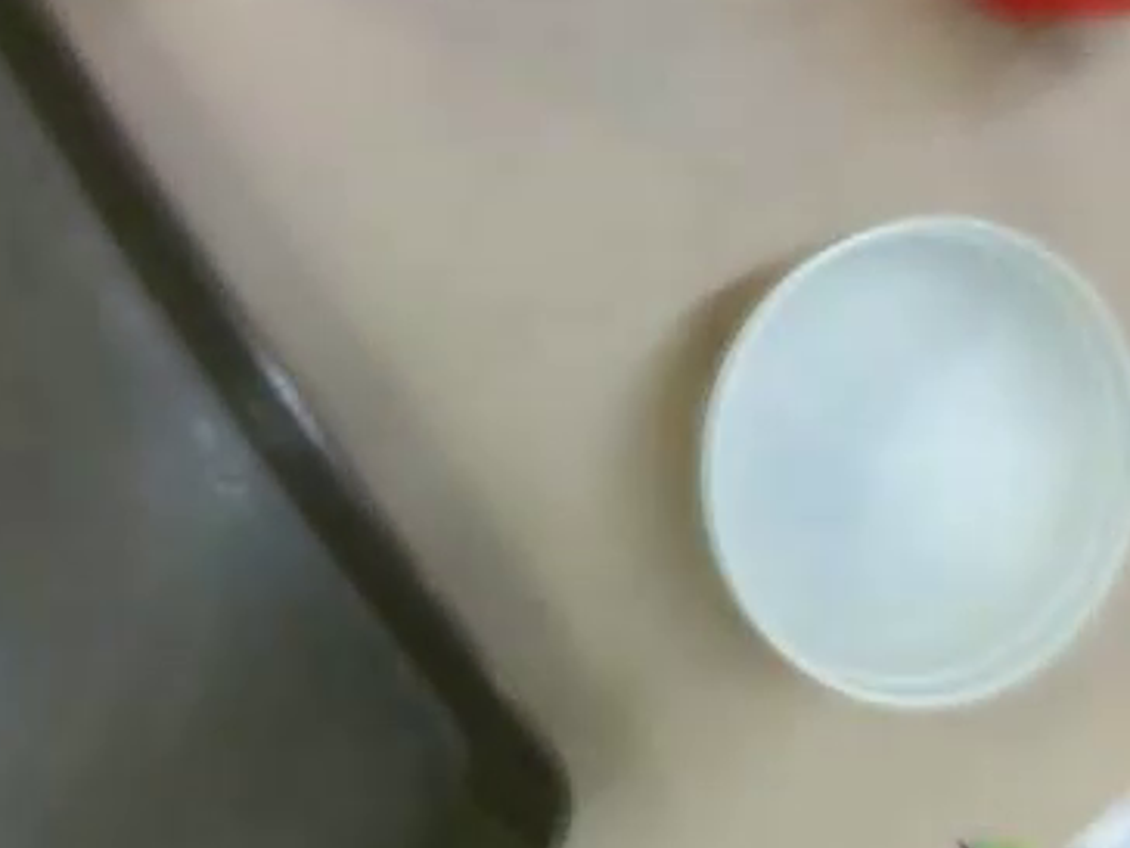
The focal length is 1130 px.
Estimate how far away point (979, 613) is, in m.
0.305
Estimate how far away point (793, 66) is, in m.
0.280
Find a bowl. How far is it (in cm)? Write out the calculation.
Location: (923, 448)
Edges: (925, 218), (925, 706)
Span in the image = 706 - 218 = 488 px
True span ≈ 12.8 cm
Distance from the camera = focal length × true span / span in the image = 1130 × 12.8 / 488 = 29.6 cm
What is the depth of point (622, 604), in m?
0.287
